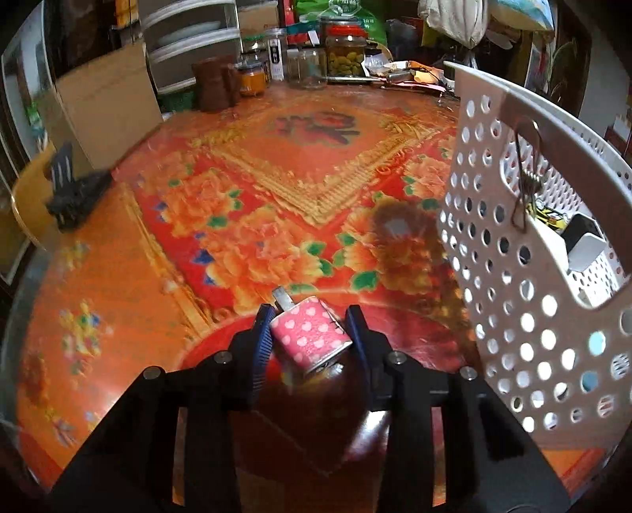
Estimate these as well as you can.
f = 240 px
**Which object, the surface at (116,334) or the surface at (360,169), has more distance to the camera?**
surface at (360,169)

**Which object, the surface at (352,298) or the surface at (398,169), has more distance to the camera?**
surface at (398,169)

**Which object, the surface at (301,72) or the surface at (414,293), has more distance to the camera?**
surface at (301,72)

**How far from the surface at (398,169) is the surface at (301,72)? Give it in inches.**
14.2

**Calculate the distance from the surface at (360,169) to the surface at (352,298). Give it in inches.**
5.6

